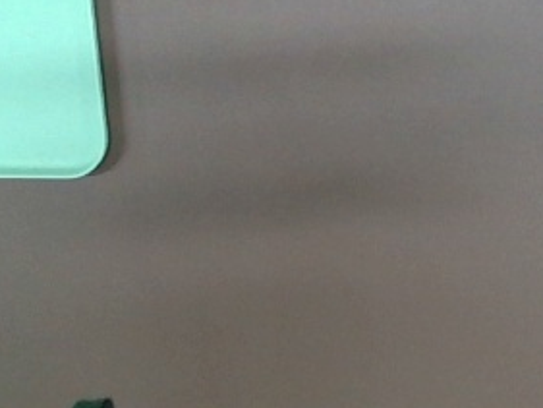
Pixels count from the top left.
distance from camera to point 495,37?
52.2 cm
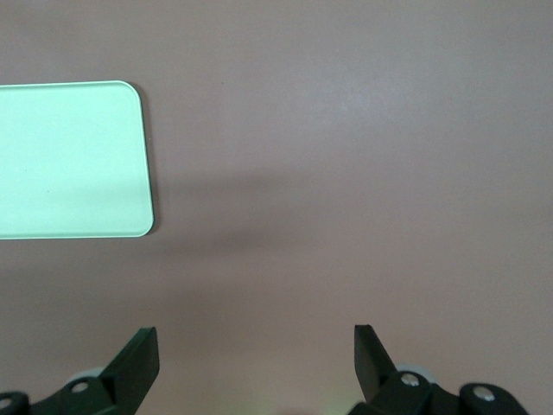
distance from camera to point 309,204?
57.6 cm
